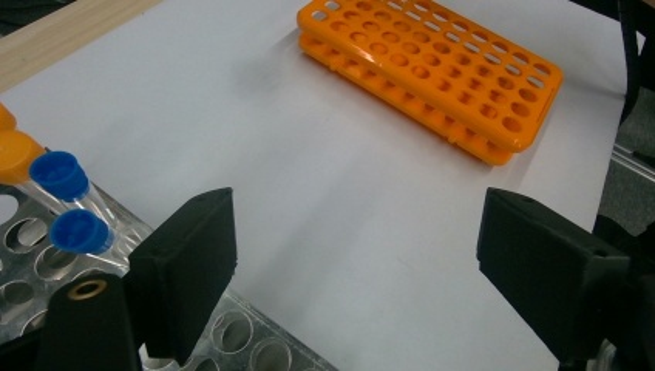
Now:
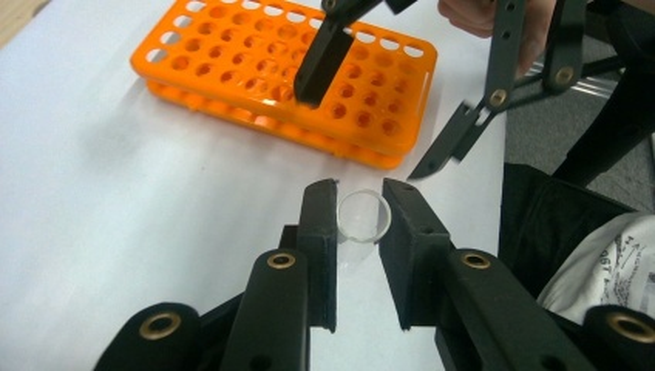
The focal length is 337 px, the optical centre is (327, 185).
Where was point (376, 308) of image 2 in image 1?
[457, 279]
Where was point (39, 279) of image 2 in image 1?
[179, 163]
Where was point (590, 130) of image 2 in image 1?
out of view
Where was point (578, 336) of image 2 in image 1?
on the gripper
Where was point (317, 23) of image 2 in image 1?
[457, 28]
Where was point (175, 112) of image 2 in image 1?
[313, 68]
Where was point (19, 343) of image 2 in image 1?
[155, 206]
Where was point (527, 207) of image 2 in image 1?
hidden
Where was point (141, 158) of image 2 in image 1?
[278, 96]
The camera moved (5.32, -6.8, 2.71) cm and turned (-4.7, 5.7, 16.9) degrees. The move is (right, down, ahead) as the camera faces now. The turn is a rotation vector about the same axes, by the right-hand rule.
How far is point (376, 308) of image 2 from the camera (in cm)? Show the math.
In image 1: (457, 279)
Lens distortion: small
Corrected for the turn = (457, 279) rotated by (4.7, -5.7, -16.9) degrees = (435, 213)
Shift in y = 213 - 308 = -95 px
Pixels from centre = 213 - 185 = 28 px
Depth = (focal length * move down - pixels from centre * move ahead) / shift = (337 * (-6.8) - 28 * 2.71) / (-95) = (-2291.6 - 75.88) / (-95) = -2367.48 / (-95) = 24.9 cm
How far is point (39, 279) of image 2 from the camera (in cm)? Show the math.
In image 1: (179, 163)
Lens distortion: small
Corrected for the turn = (179, 163) rotated by (4.7, -5.7, -16.9) degrees = (133, 185)
Shift in x = 133 - 39 = 94 px
Pixels from centre = 133 - 327 = -194 px
Depth = (focal length * move right - pixels from centre * move ahead) / shift = (337 * 5.32 - (-194) * 2.71) / 94 = (1792.84 - (-525.74)) / 94 = 2318.58 / 94 = 24.7 cm
